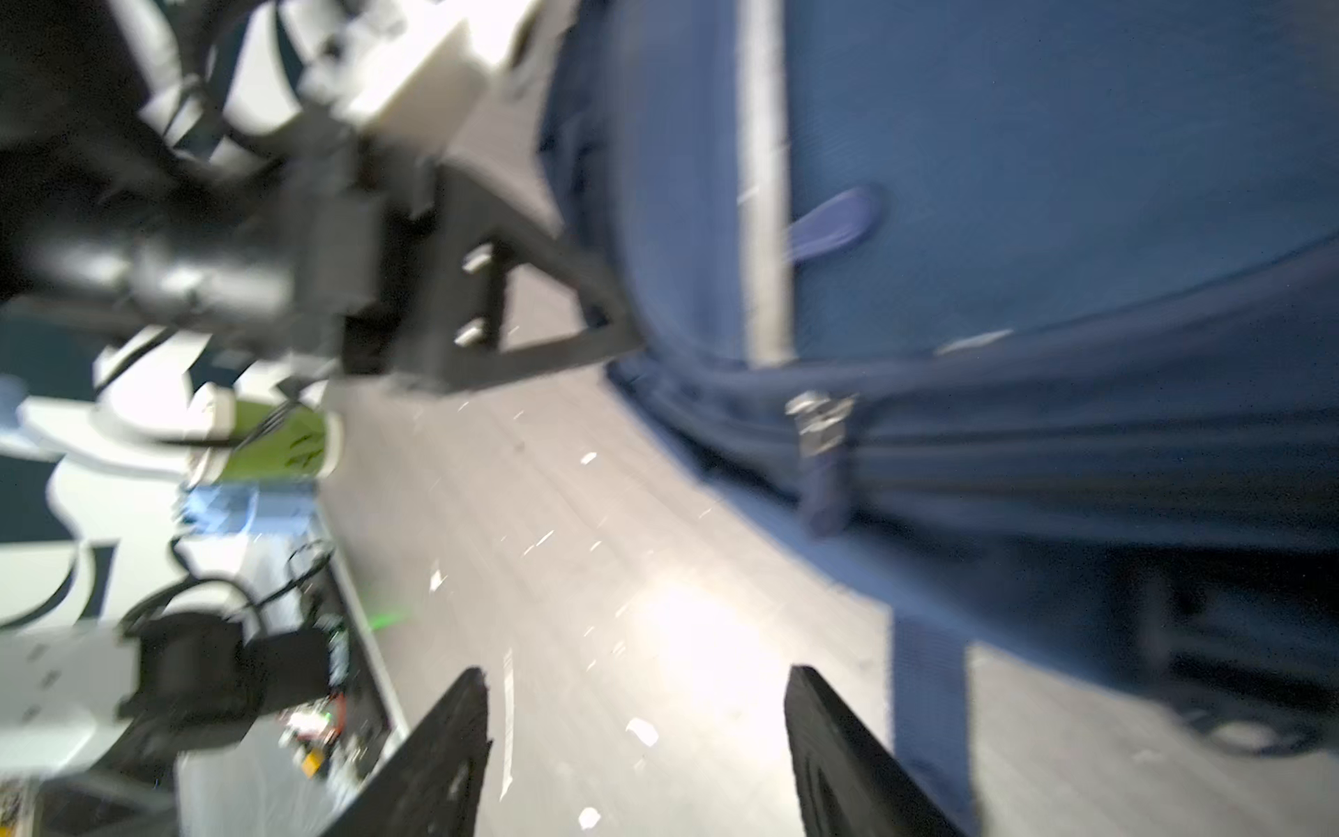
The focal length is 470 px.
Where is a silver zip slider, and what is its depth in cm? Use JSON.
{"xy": [820, 413], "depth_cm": 11.8}
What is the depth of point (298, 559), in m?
0.548
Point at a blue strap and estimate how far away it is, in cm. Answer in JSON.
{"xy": [932, 742], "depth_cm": 16.3}
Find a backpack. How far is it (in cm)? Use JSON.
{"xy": [997, 379], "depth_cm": 9.8}
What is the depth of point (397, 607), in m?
0.406
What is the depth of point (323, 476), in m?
0.536
